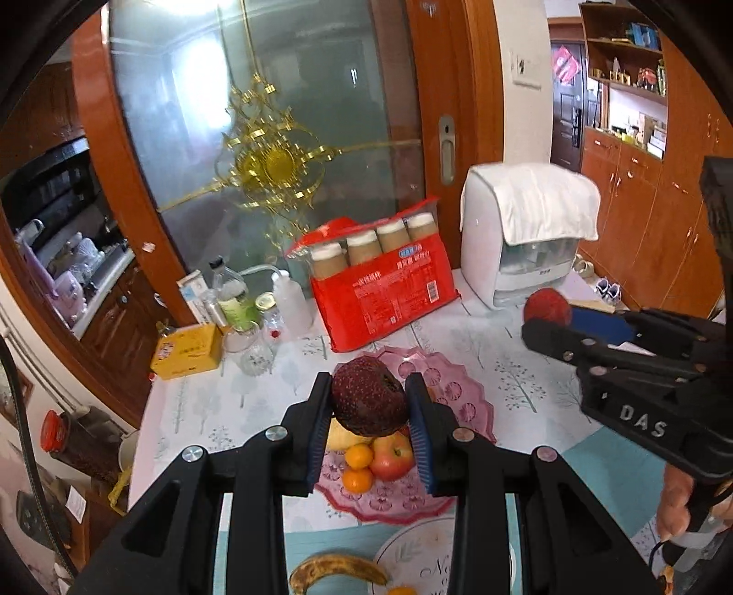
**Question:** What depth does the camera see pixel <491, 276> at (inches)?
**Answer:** About 20 in.

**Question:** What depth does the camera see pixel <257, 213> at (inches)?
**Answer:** About 22 in.

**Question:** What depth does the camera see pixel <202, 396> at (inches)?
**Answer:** About 20 in.

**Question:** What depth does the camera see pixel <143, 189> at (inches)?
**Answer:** About 17 in.

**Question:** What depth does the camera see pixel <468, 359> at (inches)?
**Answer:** About 20 in.

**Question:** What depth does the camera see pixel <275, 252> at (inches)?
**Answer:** About 25 in.

